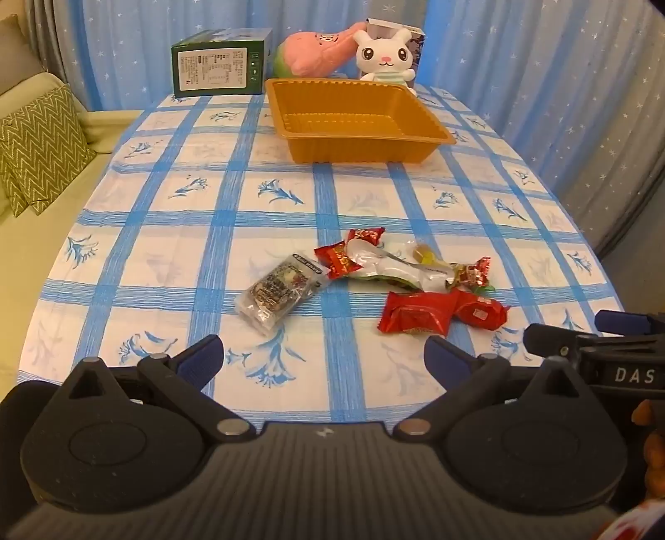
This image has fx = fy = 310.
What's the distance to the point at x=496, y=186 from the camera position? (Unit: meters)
The camera is 0.467 meters from the point at x=496, y=186.
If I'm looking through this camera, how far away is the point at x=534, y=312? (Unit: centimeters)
30.3 centimeters from the camera.
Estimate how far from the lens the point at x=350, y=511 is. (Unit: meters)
The point at x=350, y=511 sits about 0.038 meters away.
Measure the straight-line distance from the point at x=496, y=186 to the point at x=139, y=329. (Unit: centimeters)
~55.2 centimeters
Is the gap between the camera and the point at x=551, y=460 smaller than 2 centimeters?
no
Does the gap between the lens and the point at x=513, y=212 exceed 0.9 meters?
no
